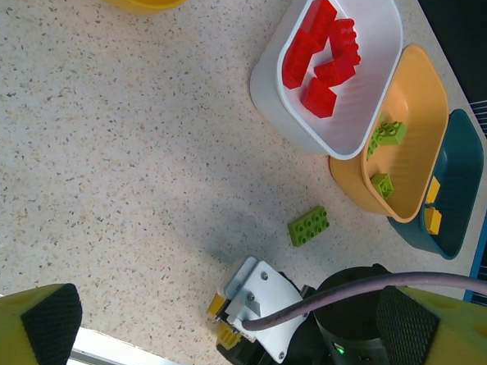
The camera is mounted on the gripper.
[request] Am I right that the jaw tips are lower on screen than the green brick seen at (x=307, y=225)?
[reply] yes
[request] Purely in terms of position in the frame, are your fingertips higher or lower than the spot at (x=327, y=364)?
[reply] higher
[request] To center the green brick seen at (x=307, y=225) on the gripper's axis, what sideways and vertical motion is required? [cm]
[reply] right: 10.0 centimetres; down: 16.1 centimetres
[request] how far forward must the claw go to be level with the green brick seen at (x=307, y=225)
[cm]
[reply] 27.8 centimetres
